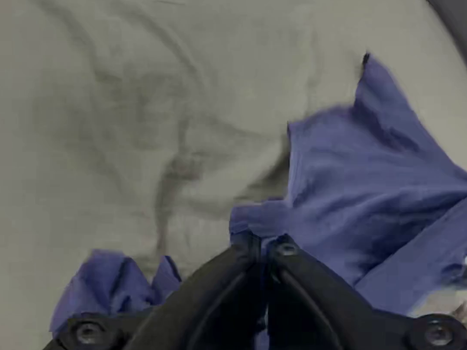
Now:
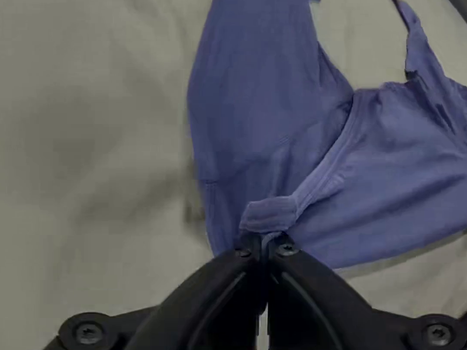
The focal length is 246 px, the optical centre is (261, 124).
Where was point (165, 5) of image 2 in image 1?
[125, 70]
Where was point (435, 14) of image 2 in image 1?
[418, 35]
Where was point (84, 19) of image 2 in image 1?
[50, 88]
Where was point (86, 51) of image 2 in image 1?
[54, 128]
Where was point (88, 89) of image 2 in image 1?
[60, 169]
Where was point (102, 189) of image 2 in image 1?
[82, 259]
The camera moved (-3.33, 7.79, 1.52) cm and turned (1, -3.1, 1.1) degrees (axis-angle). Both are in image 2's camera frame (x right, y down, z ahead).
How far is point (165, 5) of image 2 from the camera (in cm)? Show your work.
Match in image 1: (125, 70)
Lens distortion: too large to triangulate
Depth by eye ≈ 23.9 cm
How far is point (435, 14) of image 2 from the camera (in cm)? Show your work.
Match in image 1: (418, 35)
Lens distortion: too large to triangulate
Depth by eye ≈ 68.4 cm
